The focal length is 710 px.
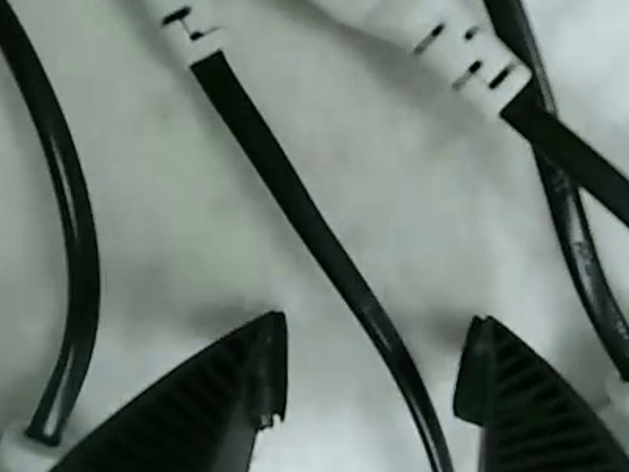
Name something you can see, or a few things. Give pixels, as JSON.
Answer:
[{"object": "black cord", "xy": [329, 261]}]

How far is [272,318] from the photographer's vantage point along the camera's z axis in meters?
0.12

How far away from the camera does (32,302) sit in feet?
0.41

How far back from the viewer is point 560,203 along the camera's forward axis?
120 millimetres

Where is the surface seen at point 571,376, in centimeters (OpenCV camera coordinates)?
(4.8, 2.6, 13.3)

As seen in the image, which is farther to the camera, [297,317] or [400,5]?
[297,317]

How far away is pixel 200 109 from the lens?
0.388 ft

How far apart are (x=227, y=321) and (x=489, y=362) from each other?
0.151ft

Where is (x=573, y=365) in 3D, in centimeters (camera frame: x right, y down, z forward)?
(4.8, 2.4, 13.3)

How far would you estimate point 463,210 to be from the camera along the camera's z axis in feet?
0.41

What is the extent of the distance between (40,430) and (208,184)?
0.165 feet

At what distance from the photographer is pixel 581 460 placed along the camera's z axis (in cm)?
9.2

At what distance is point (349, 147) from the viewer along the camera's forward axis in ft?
0.40

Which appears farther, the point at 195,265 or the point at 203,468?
the point at 195,265

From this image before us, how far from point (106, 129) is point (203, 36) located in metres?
0.02

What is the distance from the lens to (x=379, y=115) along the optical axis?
120 millimetres

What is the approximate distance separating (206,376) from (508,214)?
0.193 ft
